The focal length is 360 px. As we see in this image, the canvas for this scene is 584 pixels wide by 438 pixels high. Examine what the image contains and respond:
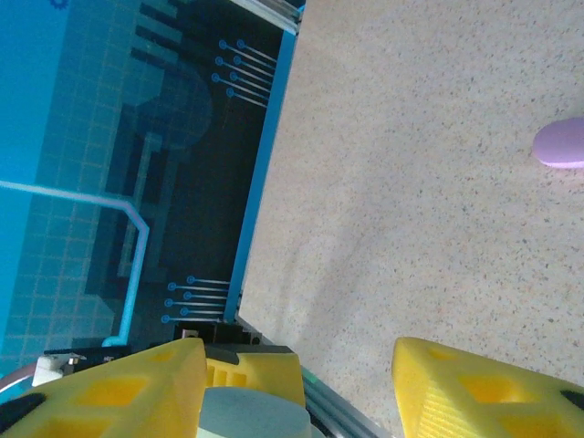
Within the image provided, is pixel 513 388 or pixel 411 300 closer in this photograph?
pixel 513 388

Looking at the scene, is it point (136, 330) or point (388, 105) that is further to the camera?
point (136, 330)

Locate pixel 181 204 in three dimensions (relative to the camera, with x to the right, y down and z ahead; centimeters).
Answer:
(-24.2, -3.9, 77.1)

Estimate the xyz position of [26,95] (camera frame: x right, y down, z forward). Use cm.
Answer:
(-45.5, -21.7, 60.1)

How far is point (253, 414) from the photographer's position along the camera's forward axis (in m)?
0.128

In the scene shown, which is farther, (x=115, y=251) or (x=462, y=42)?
(x=115, y=251)

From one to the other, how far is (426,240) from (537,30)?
9.71 inches

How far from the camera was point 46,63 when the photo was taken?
2.002ft

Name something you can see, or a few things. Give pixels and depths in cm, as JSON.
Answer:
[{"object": "grey-green lid", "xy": [251, 417], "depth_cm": 12.5}]

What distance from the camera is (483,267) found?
0.370 meters

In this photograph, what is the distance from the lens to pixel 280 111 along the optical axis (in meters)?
0.824

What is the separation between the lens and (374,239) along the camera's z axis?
1.633ft

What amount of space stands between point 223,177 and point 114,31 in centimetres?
34.5

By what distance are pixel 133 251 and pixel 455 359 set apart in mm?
749

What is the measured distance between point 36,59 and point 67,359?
63.4cm

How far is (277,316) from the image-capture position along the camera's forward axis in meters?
0.654

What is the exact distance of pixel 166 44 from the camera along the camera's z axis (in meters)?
0.713

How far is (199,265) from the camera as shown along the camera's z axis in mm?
811
